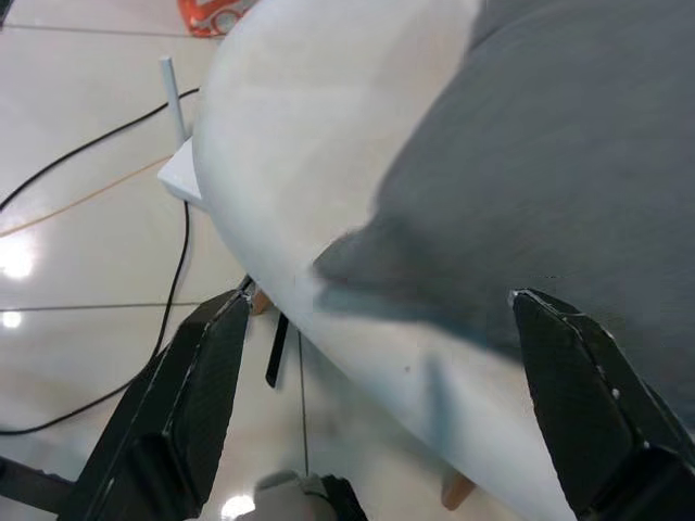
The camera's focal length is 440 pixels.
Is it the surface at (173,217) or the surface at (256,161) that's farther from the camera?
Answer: the surface at (173,217)
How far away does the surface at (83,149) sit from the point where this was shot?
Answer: 75.0 centimetres
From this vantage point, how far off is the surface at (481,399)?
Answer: 20.9 centimetres
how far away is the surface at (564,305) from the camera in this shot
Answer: 9.9 centimetres
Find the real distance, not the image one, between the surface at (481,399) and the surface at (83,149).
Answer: 78.1 centimetres
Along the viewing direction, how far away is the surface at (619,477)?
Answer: 7.1 centimetres
